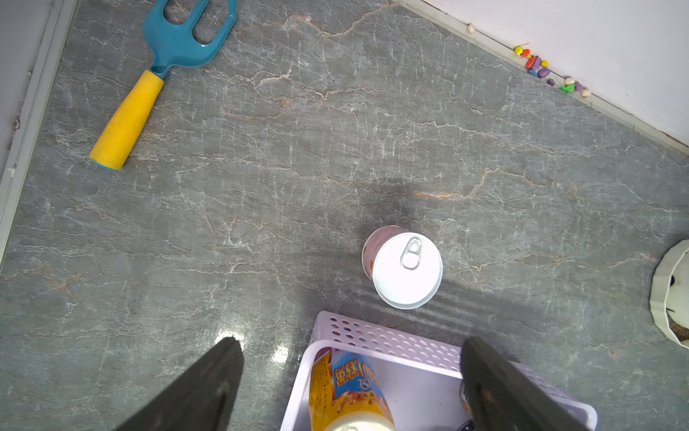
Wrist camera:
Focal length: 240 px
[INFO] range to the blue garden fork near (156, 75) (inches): 10.0
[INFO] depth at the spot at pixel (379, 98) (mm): 296
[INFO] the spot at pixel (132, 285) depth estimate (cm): 27.1
